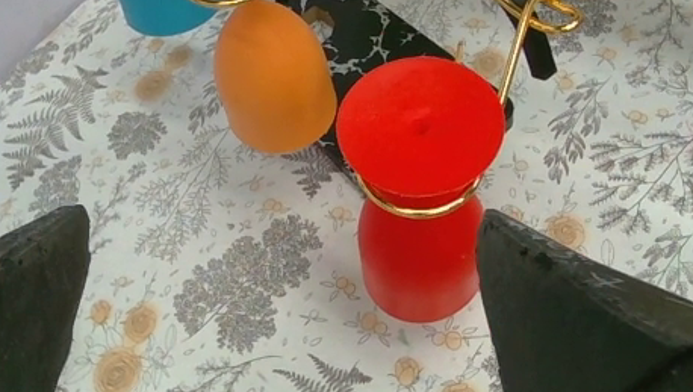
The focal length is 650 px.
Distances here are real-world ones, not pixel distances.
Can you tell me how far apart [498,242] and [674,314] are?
4.7cm

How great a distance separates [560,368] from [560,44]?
522mm

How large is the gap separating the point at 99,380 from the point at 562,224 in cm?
37.0

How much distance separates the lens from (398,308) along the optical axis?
0.410m

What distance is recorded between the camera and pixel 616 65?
1.838ft

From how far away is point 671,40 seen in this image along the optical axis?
56.3 centimetres

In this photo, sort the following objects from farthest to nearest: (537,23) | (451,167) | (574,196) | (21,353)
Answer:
1. (574,196)
2. (537,23)
3. (451,167)
4. (21,353)

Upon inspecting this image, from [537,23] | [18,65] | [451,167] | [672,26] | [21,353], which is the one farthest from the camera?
[18,65]

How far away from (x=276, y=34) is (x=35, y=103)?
0.392 meters

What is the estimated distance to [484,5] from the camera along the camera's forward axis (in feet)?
2.030

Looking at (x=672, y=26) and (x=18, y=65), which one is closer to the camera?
(x=672, y=26)

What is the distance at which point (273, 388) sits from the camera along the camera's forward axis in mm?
475

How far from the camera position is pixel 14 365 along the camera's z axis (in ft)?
0.353

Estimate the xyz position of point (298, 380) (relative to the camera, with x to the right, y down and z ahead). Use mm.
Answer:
(-35, 131, 475)

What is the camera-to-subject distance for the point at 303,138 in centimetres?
45.7

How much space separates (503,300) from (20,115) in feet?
2.138

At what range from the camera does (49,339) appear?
0.123 metres

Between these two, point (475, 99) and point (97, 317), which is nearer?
point (475, 99)

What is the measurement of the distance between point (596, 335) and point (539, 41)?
10.35 inches

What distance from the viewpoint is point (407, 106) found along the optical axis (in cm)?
30.3

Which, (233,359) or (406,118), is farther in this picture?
(233,359)

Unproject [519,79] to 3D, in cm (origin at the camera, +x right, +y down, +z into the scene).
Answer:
(14.8, -10.1, 57.0)

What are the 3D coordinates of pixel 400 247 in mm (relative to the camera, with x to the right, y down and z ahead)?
(28, 27, 359)
